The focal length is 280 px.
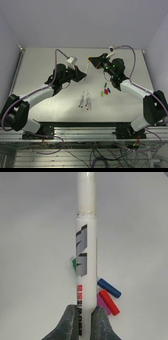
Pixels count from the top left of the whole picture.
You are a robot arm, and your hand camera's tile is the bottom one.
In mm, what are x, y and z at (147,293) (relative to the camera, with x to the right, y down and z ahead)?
(104, 62, 451)

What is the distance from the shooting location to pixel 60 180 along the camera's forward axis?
0.483 meters

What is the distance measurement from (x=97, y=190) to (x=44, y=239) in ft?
0.538

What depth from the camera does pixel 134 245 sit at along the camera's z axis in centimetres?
49.3

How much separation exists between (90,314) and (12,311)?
22.8 centimetres

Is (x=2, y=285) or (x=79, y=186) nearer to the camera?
(x=79, y=186)

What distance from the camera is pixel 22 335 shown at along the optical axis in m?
0.326

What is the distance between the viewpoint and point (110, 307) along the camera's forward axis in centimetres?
39.5

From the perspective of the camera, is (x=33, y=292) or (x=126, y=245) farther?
(x=126, y=245)

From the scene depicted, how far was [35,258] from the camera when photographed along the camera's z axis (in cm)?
38.6

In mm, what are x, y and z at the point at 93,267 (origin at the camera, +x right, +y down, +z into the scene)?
(5, 5, 128)

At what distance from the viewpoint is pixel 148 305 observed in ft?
1.446

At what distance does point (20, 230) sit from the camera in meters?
0.397

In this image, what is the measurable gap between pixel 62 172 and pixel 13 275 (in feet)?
0.731

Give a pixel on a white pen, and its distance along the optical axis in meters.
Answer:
[86, 236], 0.124 meters

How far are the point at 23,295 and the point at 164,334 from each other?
23.1cm

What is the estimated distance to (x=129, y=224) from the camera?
20.27 inches

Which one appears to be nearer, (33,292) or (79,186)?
(79,186)
